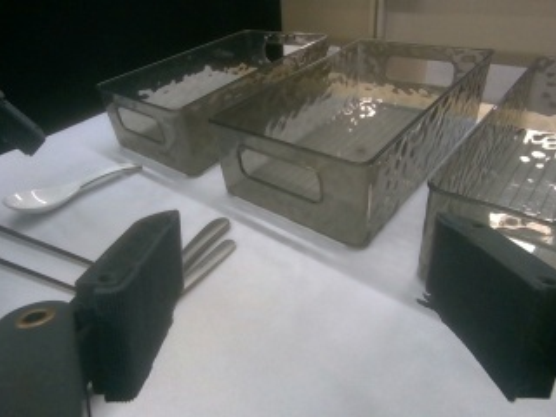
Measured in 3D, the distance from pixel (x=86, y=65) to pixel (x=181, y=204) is 511 millimeters.
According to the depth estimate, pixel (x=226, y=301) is 260 millimeters from the camera.
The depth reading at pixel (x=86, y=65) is 701 millimeters.
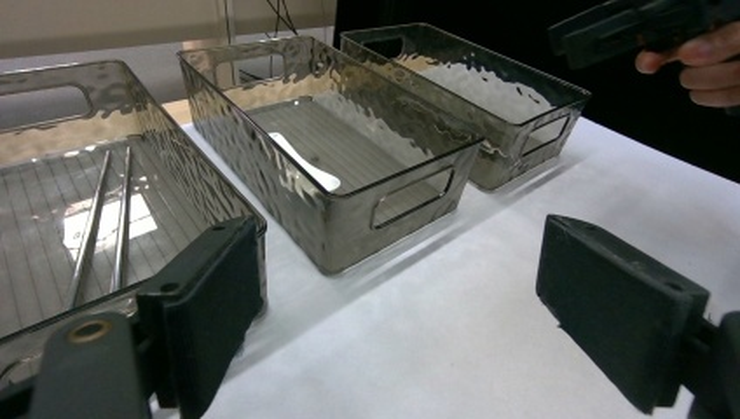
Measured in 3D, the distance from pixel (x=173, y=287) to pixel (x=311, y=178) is 176 millimeters.
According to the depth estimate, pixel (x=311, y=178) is 237 millimeters from the camera.
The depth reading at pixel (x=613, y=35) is 248 millimeters.
